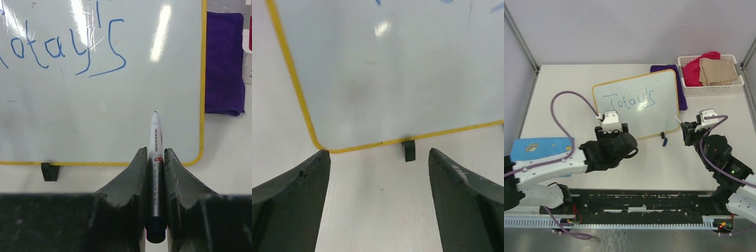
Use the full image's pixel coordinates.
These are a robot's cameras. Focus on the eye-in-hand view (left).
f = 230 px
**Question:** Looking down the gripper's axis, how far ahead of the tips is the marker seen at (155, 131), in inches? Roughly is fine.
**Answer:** 1

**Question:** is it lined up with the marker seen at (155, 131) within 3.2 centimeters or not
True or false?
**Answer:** true

